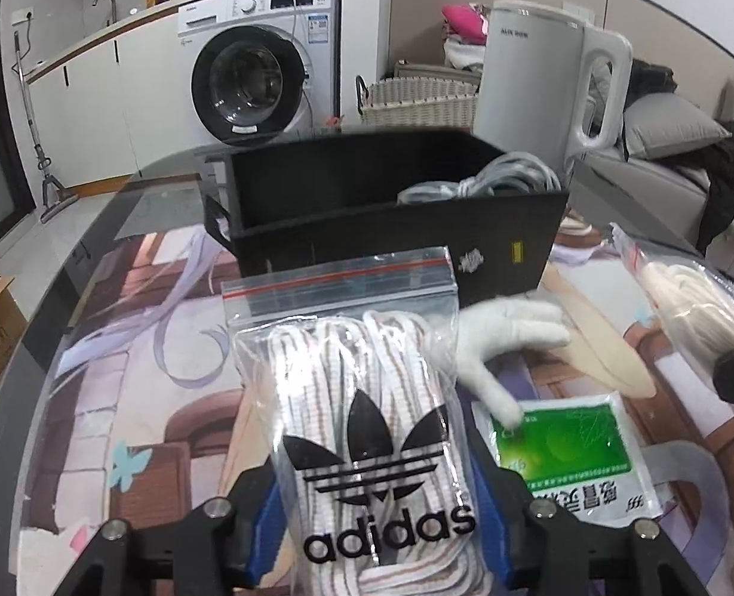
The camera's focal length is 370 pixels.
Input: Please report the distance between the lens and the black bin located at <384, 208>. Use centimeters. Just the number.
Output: 14.7
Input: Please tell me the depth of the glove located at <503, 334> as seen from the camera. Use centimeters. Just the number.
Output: 16.6
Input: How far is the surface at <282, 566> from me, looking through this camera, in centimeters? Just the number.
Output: 10.5
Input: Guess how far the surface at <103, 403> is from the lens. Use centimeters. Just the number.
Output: 15.6
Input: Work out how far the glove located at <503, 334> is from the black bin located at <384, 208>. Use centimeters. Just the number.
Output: 8.1
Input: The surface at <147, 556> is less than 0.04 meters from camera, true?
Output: No.
